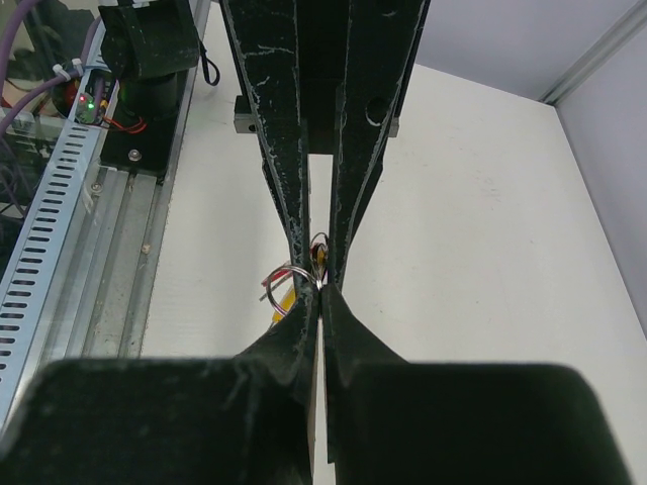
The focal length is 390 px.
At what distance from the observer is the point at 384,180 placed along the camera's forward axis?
0.563 metres

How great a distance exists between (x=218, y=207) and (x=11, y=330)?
0.735ft

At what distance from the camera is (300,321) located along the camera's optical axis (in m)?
0.103

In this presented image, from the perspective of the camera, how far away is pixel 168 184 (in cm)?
45.0

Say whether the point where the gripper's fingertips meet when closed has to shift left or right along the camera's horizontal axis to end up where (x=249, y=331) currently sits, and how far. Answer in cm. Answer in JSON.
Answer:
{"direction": "left", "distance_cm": 7.6}

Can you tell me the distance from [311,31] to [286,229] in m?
0.070

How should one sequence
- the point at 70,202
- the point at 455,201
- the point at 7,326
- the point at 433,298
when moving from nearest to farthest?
1. the point at 7,326
2. the point at 70,202
3. the point at 433,298
4. the point at 455,201

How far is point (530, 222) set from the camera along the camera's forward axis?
0.627 meters

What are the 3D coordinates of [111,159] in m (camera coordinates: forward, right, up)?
(0.435, -0.238, 0.096)

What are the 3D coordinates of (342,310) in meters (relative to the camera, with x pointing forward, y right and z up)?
(0.114, 0.005, -0.019)

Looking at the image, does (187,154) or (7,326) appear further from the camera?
(187,154)

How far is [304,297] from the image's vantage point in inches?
4.94

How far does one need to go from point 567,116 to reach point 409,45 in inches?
34.27

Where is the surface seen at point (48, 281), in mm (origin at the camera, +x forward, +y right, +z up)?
(366, -260, -34)

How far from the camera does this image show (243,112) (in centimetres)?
18.5

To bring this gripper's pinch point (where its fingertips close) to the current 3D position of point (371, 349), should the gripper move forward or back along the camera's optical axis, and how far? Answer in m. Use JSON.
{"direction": "back", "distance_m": 0.064}

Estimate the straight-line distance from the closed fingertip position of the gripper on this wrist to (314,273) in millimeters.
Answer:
8

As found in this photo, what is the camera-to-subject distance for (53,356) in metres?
0.341

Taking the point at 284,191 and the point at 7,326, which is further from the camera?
the point at 7,326

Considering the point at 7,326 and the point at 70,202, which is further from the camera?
the point at 70,202

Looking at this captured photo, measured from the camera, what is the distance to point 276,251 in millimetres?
454

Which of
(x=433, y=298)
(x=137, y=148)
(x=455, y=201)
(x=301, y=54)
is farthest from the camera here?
(x=455, y=201)

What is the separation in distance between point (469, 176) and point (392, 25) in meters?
0.556

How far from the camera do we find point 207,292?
0.407 metres

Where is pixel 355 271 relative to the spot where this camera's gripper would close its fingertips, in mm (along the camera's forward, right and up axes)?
(329, 38, -14)

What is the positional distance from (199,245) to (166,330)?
0.098m

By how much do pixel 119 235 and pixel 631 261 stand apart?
765 millimetres
